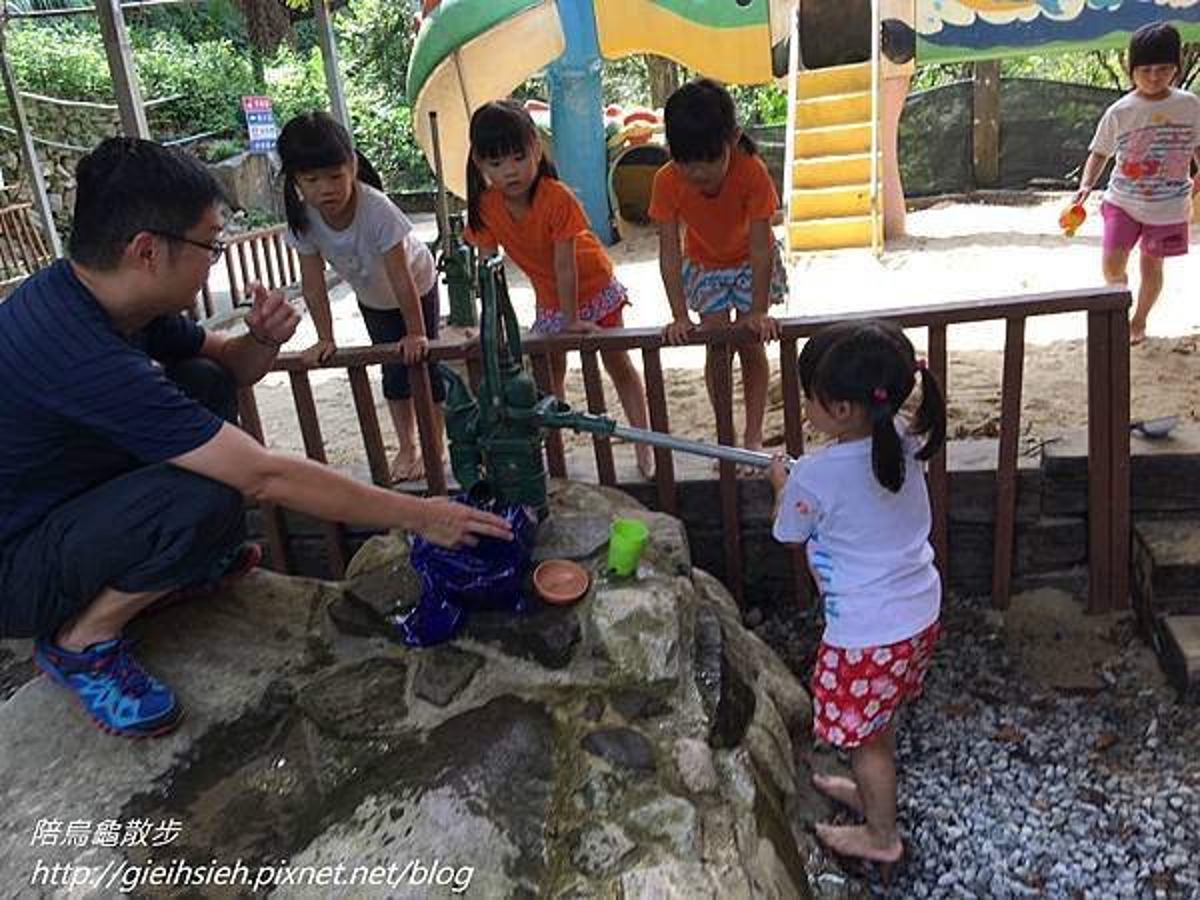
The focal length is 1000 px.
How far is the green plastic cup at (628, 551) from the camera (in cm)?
216.4
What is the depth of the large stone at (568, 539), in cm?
233.8
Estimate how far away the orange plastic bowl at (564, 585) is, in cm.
214.5
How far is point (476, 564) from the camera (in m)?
2.076
